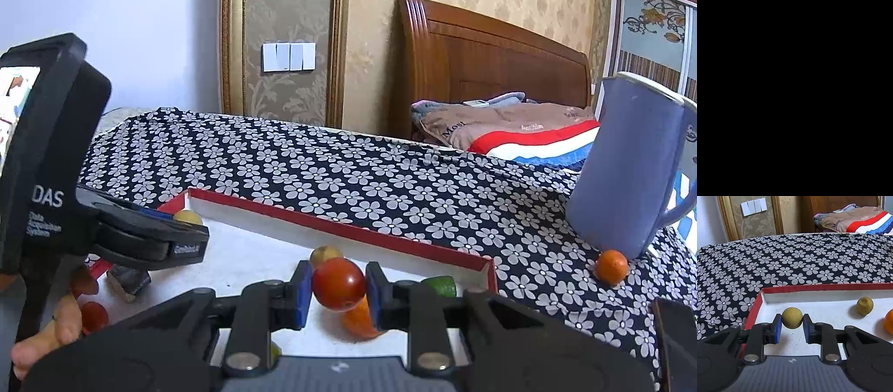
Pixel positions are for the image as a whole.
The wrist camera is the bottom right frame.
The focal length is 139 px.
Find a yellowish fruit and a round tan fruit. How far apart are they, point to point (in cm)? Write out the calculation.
Yellowish fruit: at (865, 305), depth ≈ 19.2 cm
Round tan fruit: at (792, 317), depth ≈ 14.5 cm
Difference in the image plane ≈ 11.3 cm
Depth difference = 19.2 − 14.5 = 4.7 cm
Total distance = √(difference in the image plane² + depth difference²) = √(11.3² + 4.7²) = 12.2 cm
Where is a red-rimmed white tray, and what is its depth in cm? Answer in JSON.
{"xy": [830, 287], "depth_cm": 21.8}
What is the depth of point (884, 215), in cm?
124.0
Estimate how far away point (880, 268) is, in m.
0.306
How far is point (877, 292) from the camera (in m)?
0.216
